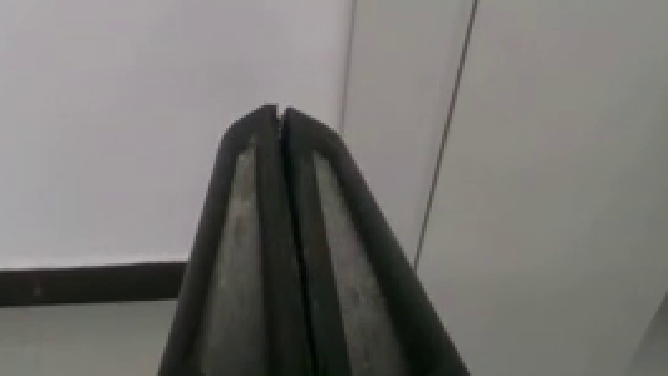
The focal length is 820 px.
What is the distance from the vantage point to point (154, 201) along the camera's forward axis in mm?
890

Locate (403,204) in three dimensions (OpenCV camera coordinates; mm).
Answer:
(48, 12, 633)

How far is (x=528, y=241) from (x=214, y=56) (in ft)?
1.094

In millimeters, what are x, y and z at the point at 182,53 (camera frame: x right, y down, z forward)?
(-147, -128, 770)

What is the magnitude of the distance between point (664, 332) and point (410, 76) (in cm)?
46.0

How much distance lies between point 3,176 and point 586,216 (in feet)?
1.841

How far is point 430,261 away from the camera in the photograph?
2.126 feet

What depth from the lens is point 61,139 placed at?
2.648ft

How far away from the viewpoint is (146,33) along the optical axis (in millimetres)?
748

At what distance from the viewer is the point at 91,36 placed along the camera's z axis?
2.423ft

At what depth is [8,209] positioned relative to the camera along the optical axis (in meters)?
0.857

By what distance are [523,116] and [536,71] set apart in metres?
0.037

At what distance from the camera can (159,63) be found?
0.774 m

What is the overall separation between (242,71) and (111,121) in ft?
0.464

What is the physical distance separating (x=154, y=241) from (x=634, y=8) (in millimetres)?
588

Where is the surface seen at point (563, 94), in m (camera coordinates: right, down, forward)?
(0.145, -0.061, 0.558)

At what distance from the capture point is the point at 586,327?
0.750 meters

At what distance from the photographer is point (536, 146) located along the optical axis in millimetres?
586
